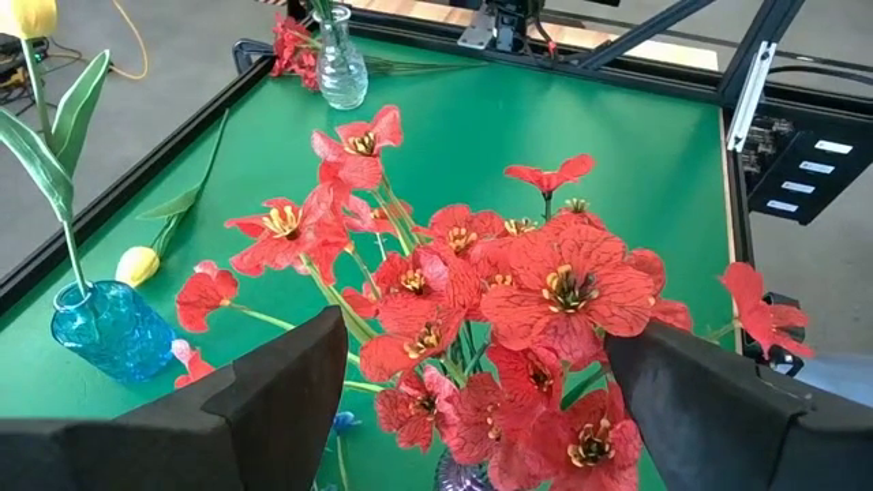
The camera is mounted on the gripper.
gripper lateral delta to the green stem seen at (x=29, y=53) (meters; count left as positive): +0.245
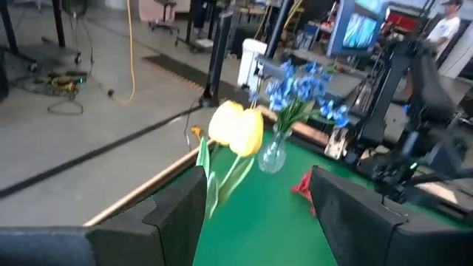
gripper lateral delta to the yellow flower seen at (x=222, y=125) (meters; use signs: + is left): +0.028
